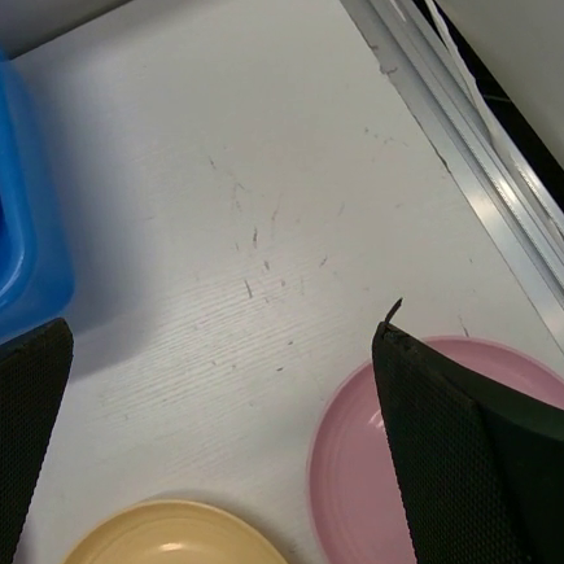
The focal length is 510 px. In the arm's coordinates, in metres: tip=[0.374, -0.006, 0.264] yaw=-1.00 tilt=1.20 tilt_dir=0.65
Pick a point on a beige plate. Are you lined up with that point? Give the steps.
Beige plate: at (158, 541)
Where the gripper would land if lowered straight down: (293, 396)
Gap right in the picture ≈ -0.098 m
Gap up in the picture ≈ -0.103 m
Picture right, in the arm's axes = (cos(yaw), sin(yaw)) = (cos(-1.00), sin(-1.00)) = (0.540, -0.841)
Picture up, in the arm's axes = (-sin(yaw), cos(yaw)) = (0.841, 0.540)
Move = gap right * picture right + gap up * picture up = -0.098 * (0.540, -0.841) + (-0.103) * (0.841, 0.540) = (-0.140, 0.027) m
New position = tip + move = (0.374, -0.006) + (-0.140, 0.027) = (0.234, 0.021) m
Length of the move = sqrt((-0.140)^2 + 0.027^2) = 0.143 m
Lined up (within 0.02 m)? 0.143 >= 0.02, so no
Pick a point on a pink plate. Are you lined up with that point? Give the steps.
Pink plate: at (358, 512)
Where the gripper would land if lowered straight down: (293, 396)
Gap right in the picture ≈ 0.044 m
Gap up in the picture ≈ -0.080 m
Picture right, in the arm's axes = (cos(yaw), sin(yaw)) = (cos(-1.00), sin(-1.00)) = (0.540, -0.841)
Picture up, in the arm's axes = (-sin(yaw), cos(yaw)) = (0.841, 0.540)
Move = gap right * picture right + gap up * picture up = 0.044 * (0.540, -0.841) + (-0.080) * (0.841, 0.540) = (-0.044, -0.080) m
New position = tip + move = (0.374, -0.006) + (-0.044, -0.080) = (0.330, -0.086) m
Length of the move = sqrt((-0.044)^2 + (-0.080)^2) = 0.091 m
Lined up (within 0.02 m)? 0.091 >= 0.02, so no
